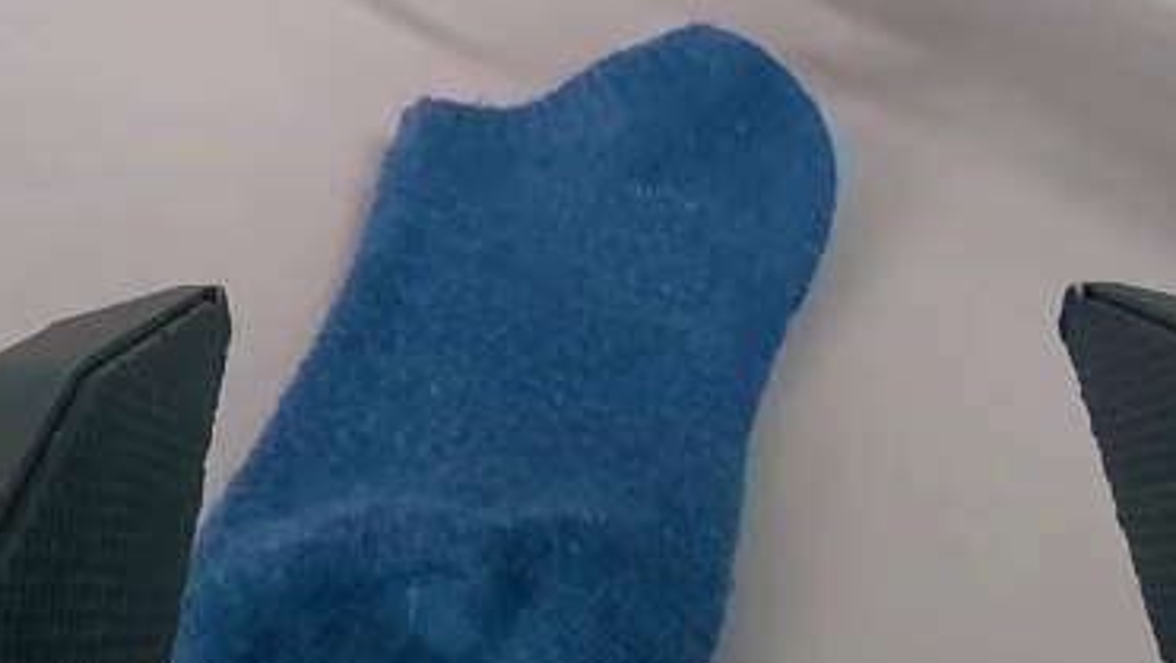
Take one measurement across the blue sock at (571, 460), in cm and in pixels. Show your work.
Actual span ≈ 7.5 cm
Endpoints: (322, 336), (734, 541)
Span in the image = √((734 − 322)² + (541 − 336)²) = 460 px
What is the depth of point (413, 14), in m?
0.313
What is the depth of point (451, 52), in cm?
30.1
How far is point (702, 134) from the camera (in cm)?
25.8
